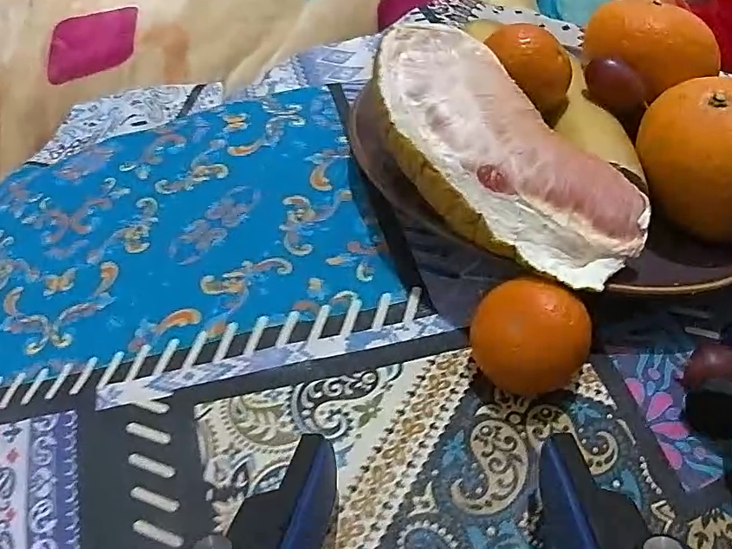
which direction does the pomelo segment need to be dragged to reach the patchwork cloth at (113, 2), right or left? Left.
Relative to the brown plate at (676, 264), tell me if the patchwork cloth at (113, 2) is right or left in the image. Left.
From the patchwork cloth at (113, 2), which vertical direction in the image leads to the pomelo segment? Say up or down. Down.
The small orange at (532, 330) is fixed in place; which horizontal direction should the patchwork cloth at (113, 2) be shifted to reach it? Right.
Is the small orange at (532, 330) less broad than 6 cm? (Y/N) Y.
